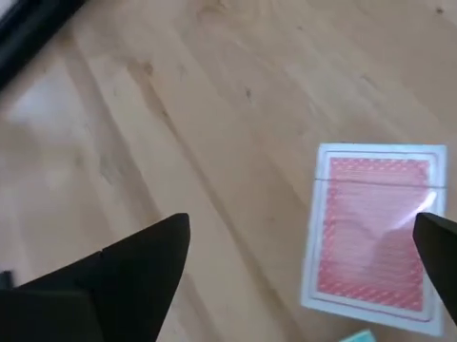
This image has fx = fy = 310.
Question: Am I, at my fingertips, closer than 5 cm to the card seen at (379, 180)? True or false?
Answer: false

